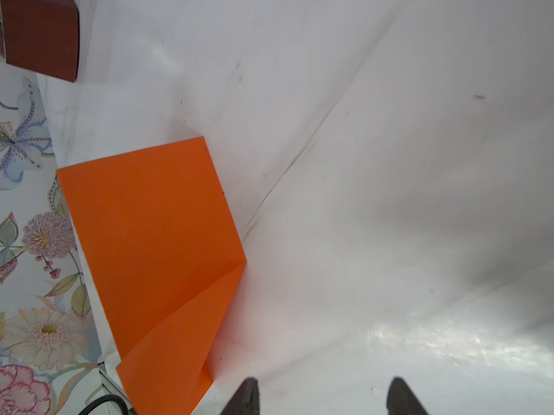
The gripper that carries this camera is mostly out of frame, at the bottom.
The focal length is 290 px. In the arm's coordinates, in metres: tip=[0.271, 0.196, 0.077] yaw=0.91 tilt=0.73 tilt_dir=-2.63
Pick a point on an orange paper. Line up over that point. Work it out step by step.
Orange paper: pixel (152, 218)
Spot straight below the gripper: (399, 315)
Gap right in the image ~ -0.157 m
Gap up in the image ~ 0.036 m
Image right, in the arm's axes = (cos(yaw), sin(yaw)) = (cos(0.91), sin(0.91)) = (0.614, 0.790)
Image up, in the arm's axes = (-sin(yaw), cos(yaw)) = (-0.790, 0.614)
Move = gap right * image right + gap up * image up = -0.157 * (0.614, 0.790) + 0.036 * (-0.790, 0.614) = (-0.125, -0.102) m
New position = tip + move = (0.271, 0.196) + (-0.125, -0.102) = (0.146, 0.094) m
Length of the move = sqrt((-0.125)**2 + (-0.102)**2) = 0.161 m
Already lined up (within 0.02 m)? 0.161 >= 0.02, so no
